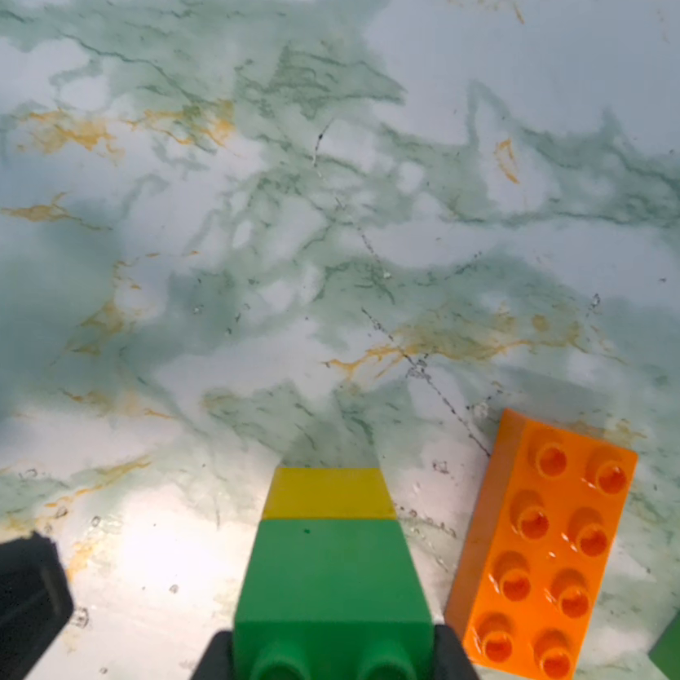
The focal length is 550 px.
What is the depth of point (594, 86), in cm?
15.9
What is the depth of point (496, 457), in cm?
16.0
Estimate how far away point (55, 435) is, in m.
0.17
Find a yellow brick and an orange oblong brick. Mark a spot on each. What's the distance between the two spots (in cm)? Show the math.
Yellow brick: at (341, 501), depth ≈ 13.6 cm
Orange oblong brick: at (558, 477), depth ≈ 14.5 cm
Offset in the image plane ≈ 5.8 cm
Depth offset = 14.5 - 13.6 = 0.9 cm
Distance = √(offset in the image plane² + depth offset²) = √(5.8² + 0.9²) = 5.9 cm
